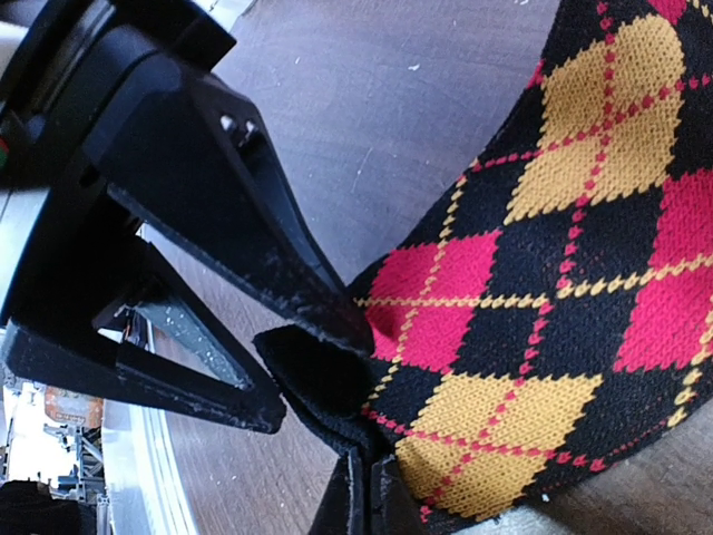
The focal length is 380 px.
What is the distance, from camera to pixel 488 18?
0.103 meters

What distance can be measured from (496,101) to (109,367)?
4.75 inches

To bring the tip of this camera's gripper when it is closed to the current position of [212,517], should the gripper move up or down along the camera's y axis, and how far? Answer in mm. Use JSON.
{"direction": "down", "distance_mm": 92}

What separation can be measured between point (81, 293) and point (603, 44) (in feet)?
0.463

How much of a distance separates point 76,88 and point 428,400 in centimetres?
9.5

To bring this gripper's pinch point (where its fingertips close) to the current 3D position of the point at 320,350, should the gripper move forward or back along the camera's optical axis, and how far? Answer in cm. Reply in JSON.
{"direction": "forward", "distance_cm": 2.0}

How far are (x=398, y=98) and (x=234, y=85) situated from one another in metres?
0.264

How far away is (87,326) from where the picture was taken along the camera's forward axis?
0.073 metres

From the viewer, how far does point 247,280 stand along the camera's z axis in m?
0.070

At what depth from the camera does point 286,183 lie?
102 mm

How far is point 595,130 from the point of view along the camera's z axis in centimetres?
6.6

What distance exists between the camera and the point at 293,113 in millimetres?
196

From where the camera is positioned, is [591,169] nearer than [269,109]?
Yes

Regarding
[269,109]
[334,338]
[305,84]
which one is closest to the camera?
[334,338]

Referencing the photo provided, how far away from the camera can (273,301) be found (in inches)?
2.94

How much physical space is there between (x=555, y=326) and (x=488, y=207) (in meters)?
0.032

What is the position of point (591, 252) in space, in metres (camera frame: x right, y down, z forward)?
(0.044, -0.002, 0.064)

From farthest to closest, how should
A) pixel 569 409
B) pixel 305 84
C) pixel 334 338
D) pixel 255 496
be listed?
pixel 305 84 > pixel 255 496 > pixel 334 338 > pixel 569 409

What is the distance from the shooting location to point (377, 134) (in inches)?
5.26

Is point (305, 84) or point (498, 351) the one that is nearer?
point (498, 351)

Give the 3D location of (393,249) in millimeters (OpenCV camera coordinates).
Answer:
(10, -5, 114)

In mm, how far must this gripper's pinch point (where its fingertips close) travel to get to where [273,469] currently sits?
66

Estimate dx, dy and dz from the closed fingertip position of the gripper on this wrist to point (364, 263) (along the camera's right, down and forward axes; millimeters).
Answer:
(-1, -55, 31)

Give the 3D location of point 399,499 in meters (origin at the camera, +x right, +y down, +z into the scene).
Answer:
(0.008, 0.048, 0.067)

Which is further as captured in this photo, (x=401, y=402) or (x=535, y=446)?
(x=401, y=402)

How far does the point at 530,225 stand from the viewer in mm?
75

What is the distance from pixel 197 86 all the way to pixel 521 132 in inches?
2.79
